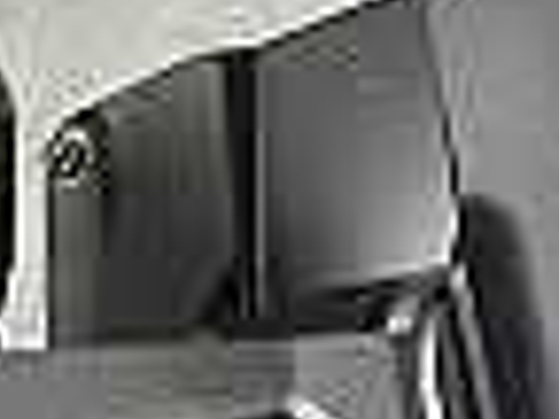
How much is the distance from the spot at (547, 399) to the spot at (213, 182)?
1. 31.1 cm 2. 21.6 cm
1. 31.1 cm
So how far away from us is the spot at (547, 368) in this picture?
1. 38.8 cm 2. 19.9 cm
1. 38.8 cm
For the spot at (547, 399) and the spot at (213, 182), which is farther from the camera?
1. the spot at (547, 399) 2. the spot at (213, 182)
2. the spot at (213, 182)
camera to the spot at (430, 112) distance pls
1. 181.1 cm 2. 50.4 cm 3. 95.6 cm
2. 50.4 cm
